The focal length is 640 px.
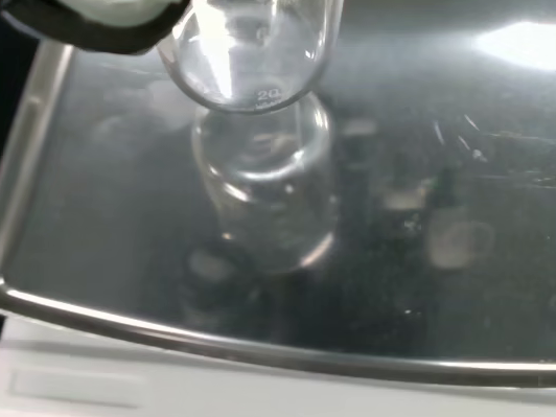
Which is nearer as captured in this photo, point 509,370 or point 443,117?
point 509,370

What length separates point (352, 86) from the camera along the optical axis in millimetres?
206

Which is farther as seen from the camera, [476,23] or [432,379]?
[476,23]

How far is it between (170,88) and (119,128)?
0.83 inches

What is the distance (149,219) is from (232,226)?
0.99 inches

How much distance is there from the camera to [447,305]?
0.582 ft

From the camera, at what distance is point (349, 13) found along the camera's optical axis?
216 millimetres

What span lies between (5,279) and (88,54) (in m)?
0.079

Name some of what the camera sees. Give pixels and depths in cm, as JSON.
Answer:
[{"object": "pan", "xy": [480, 233], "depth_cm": 18.6}]

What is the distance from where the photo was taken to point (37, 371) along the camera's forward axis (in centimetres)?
19.0

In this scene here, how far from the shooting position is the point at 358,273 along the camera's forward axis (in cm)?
18.3

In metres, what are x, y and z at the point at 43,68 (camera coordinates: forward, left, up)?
(0.212, 0.077, 0.046)

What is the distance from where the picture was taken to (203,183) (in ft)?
0.641

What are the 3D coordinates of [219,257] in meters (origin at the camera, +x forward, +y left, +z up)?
(0.186, 0.017, -0.014)

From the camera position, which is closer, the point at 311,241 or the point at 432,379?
the point at 432,379

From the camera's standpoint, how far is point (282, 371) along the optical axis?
0.614 feet

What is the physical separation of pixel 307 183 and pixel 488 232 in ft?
0.179

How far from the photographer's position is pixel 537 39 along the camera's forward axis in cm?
20.9
